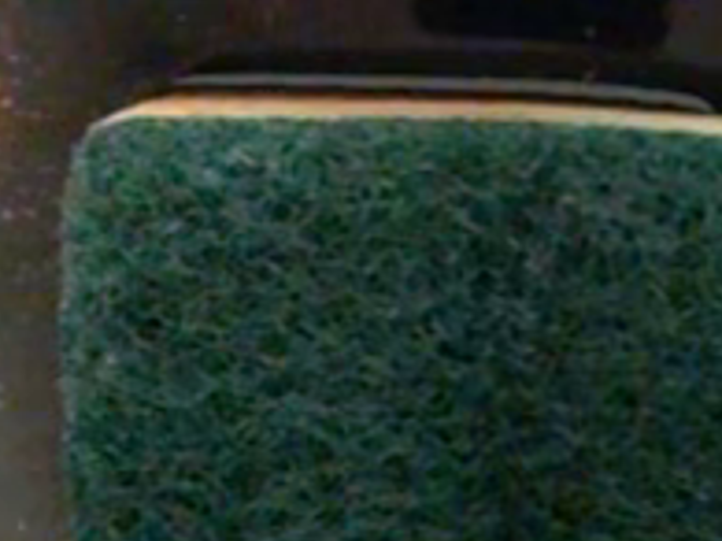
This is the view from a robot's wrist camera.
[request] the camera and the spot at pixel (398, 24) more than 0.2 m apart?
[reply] Nope.
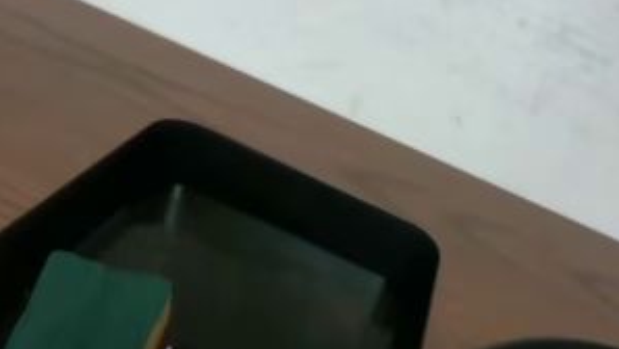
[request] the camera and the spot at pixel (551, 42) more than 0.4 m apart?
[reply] Yep.
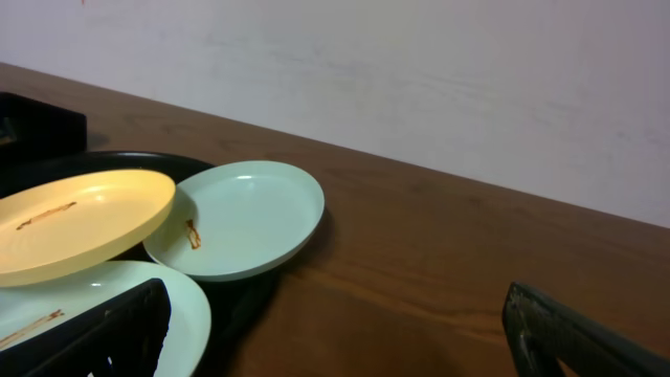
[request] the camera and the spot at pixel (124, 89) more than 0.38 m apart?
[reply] Yep.
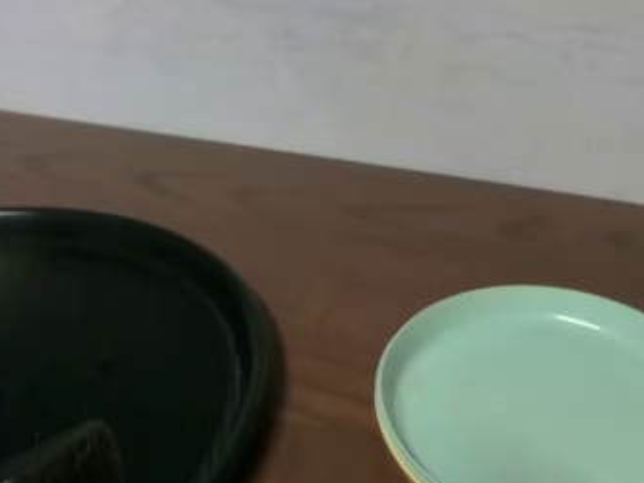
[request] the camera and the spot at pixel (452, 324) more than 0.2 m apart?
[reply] Yep.
